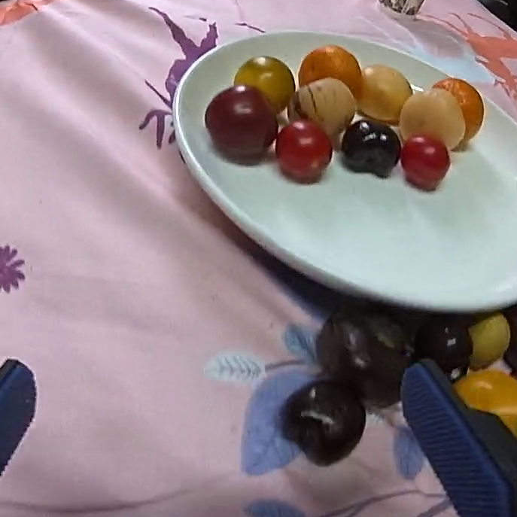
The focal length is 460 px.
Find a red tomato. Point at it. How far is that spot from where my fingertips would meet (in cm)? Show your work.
Where the fingertips would meet: pixel (215, 352), depth ~ 13.1 cm
Red tomato: pixel (302, 146), depth ~ 24.1 cm
Forward = object depth - fingertip depth = 24.1 - 13.1 = 11.0 cm
Right of the fingertips ~ 4.6 cm
Down from the fingertips ~ -8.0 cm
Total distance = sqrt(forward**2 + right**2 + down**2) = sqrt(11.0**2 + 4.6**2 + (-8.0)**2) = 14.4 cm
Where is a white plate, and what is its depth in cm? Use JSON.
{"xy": [482, 241], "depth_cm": 23.9}
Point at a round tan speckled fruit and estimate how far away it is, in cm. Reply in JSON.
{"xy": [432, 112], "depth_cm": 26.4}
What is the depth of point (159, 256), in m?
0.218
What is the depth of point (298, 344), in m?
0.193
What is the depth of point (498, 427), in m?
0.076
